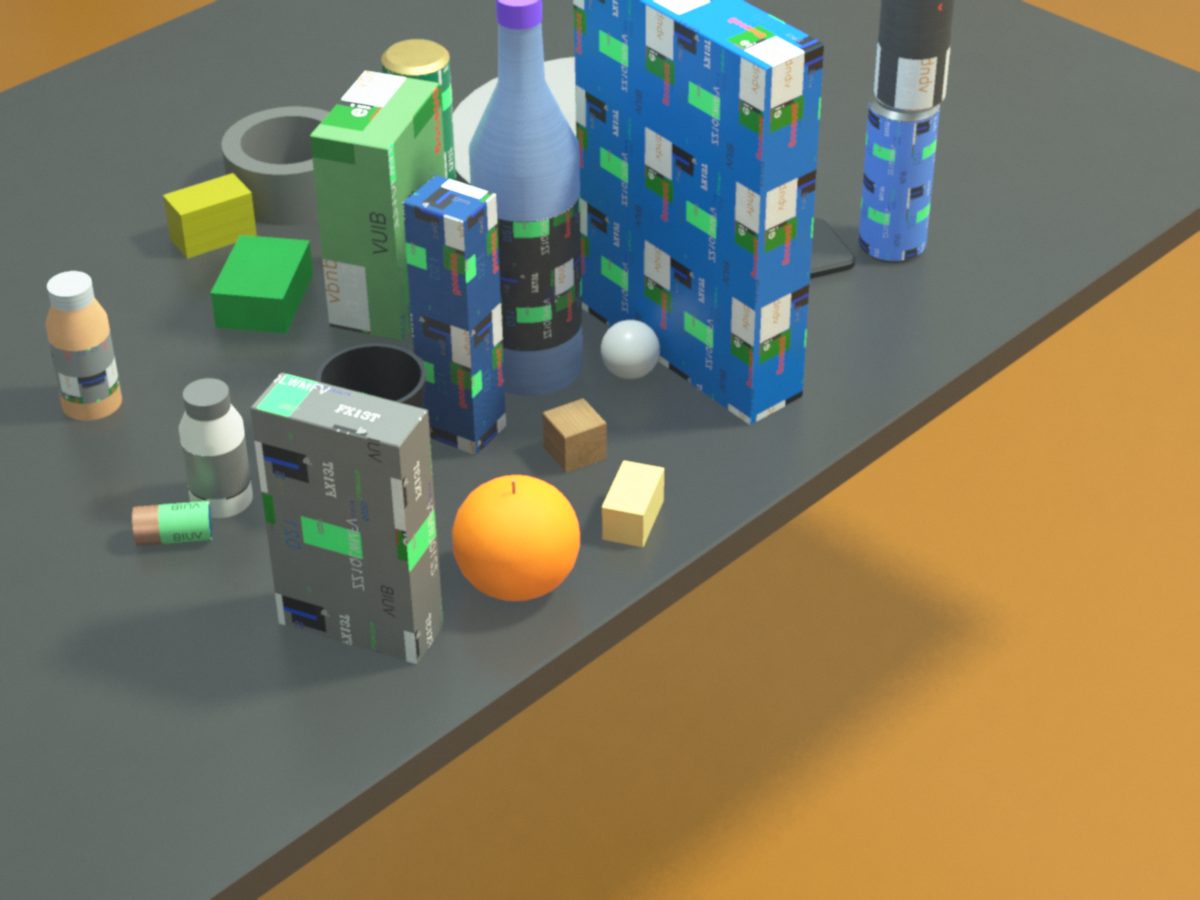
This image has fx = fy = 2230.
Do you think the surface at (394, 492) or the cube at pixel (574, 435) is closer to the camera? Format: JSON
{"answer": "surface at (394, 492)"}
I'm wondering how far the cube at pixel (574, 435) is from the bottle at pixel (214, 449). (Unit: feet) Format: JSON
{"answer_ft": 0.8}
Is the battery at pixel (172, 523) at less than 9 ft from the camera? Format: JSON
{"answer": true}
